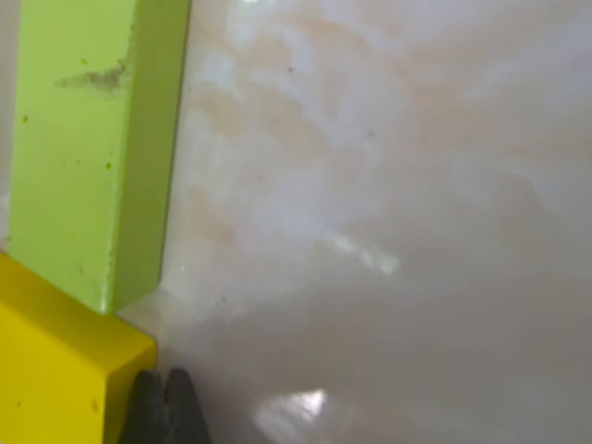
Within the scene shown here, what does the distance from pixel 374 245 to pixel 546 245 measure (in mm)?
20

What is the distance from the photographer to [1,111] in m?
0.11

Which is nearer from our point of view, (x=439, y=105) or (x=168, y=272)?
(x=439, y=105)

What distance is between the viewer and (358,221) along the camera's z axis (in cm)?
8.1

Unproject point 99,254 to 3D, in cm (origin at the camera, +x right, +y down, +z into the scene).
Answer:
(-3.4, 0.5, 8.2)

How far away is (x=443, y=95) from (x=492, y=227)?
0.02 m

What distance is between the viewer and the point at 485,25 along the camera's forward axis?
0.07 meters

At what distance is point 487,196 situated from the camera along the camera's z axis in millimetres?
73

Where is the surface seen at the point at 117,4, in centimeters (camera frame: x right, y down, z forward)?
(-2.8, -3.2, 7.1)

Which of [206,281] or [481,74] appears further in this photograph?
[206,281]

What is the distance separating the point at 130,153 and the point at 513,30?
0.182ft

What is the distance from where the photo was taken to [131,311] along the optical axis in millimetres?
103

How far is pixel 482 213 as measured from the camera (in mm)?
74

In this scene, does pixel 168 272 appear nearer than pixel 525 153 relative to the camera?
No

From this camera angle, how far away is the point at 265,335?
0.09 meters

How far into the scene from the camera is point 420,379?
8.2 centimetres

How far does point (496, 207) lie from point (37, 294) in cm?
8.2

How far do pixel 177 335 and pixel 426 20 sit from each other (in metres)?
0.07

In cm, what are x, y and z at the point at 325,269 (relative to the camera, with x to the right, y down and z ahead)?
(0.4, 0.6, 8.4)

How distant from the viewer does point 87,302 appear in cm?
8.5

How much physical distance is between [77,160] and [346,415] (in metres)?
0.06
